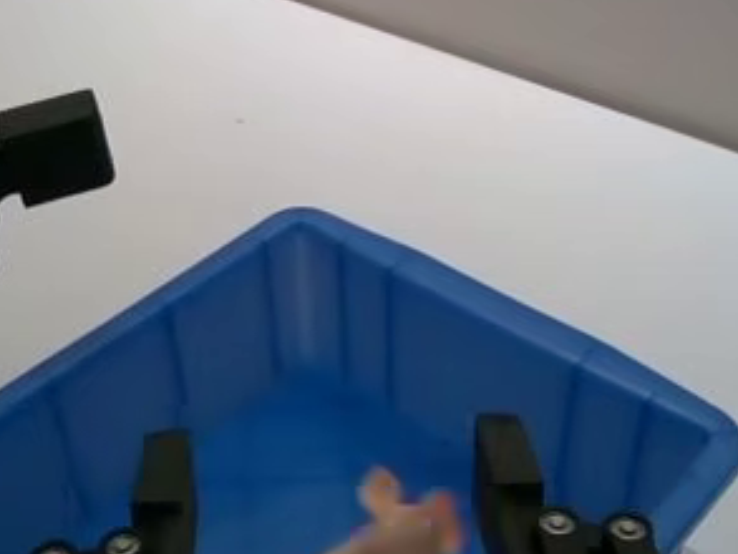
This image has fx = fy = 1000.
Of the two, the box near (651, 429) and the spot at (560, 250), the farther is the spot at (560, 250).
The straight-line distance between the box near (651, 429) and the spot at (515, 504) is 6 in.
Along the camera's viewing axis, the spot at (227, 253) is 14 in out.
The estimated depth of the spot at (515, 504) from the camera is 6 in.
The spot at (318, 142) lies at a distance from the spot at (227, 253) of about 8 in.
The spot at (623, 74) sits 22 in from the camera.
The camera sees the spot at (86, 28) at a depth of 26 in.
